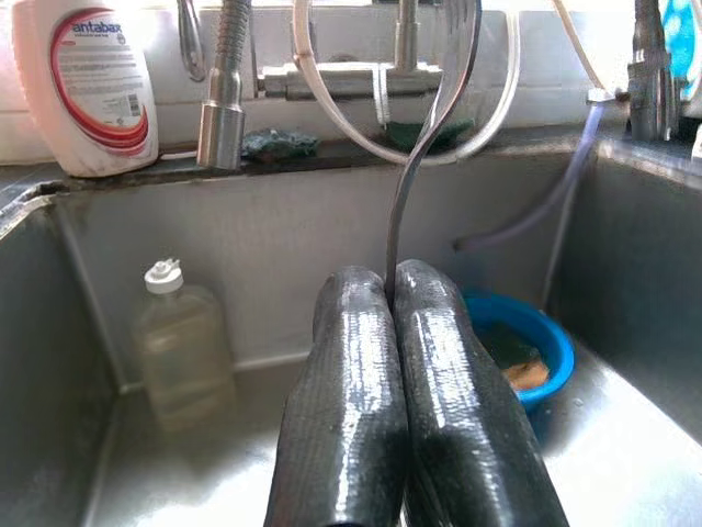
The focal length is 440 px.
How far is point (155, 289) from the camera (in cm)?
34.9
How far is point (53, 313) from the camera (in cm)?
33.2
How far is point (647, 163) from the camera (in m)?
0.40
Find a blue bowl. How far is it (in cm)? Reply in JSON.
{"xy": [488, 310], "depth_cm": 49.4}
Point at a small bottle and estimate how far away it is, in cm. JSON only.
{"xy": [181, 337], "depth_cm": 37.0}
